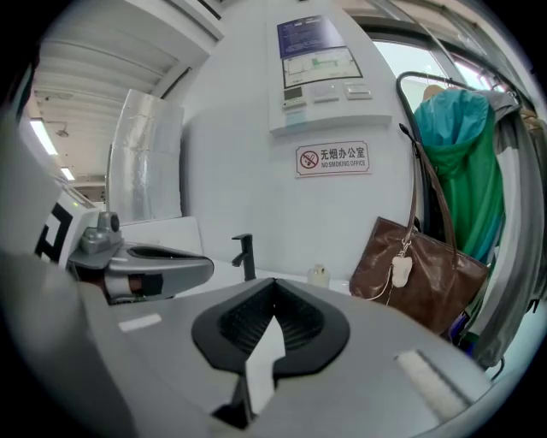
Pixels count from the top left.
From this vantage point, how far off is point x=384, y=227?
=> ~314 millimetres
From this vantage point, how far off is point x=294, y=141?
=> ~428 millimetres
From this vantage point, how far off is point x=377, y=298?
=> ~261 millimetres
From this vantage point, how far off is point x=350, y=127?
=> ~345 millimetres
From this vantage point, how far off is point x=269, y=258?
=> ~509 millimetres
From this vantage point, how far off is point x=352, y=286?
=> ~345 millimetres
Range to point x=232, y=272?
=> ~506 millimetres
How much is the distance from point x=352, y=286 to point x=232, y=272?
=> ~453 millimetres
